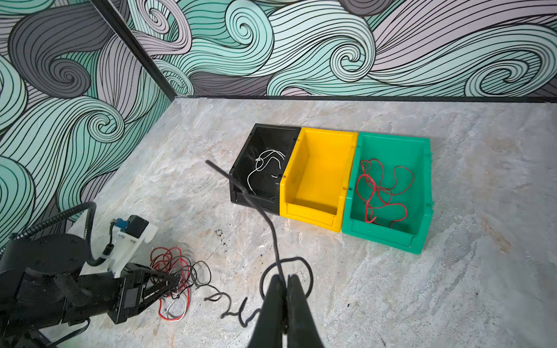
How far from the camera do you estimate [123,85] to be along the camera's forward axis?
0.72 meters

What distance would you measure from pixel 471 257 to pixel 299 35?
22.35 inches

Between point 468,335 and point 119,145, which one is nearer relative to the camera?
point 468,335

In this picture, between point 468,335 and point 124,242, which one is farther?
point 124,242

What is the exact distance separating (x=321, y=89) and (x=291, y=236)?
1.434 ft

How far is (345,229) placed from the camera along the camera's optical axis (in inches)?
13.85

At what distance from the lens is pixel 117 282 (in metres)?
0.32

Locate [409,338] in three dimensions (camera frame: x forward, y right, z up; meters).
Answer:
(0.287, 0.186, -0.219)

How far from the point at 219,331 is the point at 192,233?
7.83 inches

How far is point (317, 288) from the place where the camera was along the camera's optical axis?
0.35m

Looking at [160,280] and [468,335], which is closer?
[468,335]

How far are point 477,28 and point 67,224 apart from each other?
1.15 meters

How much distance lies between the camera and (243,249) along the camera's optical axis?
42.2 centimetres

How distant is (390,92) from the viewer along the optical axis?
21.89 inches

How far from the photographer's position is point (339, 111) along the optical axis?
21.81 inches

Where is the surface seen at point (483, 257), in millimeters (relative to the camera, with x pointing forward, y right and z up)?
(309, 319, -122)

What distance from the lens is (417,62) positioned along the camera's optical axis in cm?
47.8
